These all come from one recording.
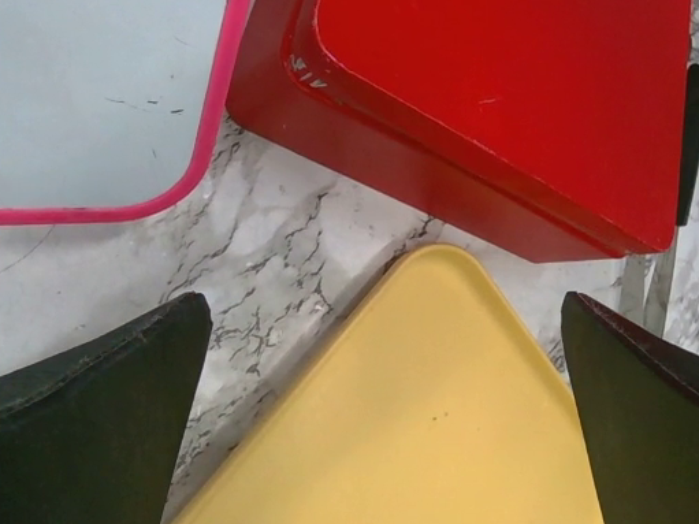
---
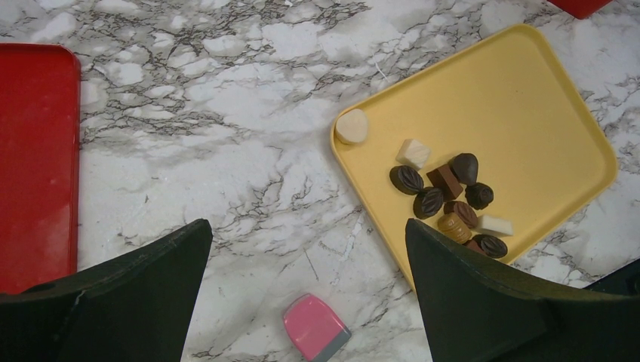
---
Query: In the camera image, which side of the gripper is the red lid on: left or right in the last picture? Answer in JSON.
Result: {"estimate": "left"}
